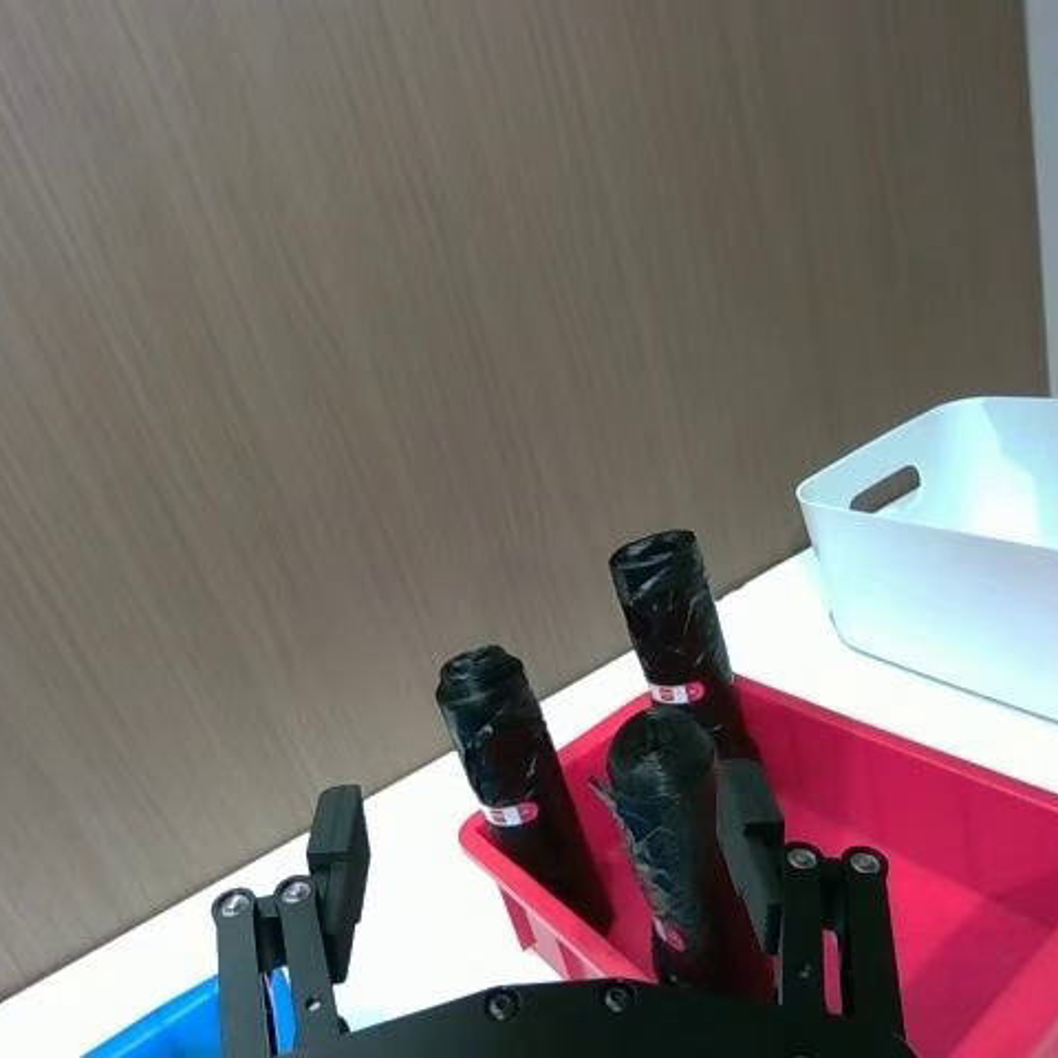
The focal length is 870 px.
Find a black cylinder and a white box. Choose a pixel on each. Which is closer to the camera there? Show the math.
Black cylinder: at (486, 695), depth ≈ 37.8 cm
White box: at (1010, 583), depth ≈ 44.6 cm
Depths: 37.8 < 44.6
Closer to the camera: black cylinder
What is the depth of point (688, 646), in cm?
43.4
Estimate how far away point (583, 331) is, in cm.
61.2
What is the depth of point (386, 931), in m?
0.485
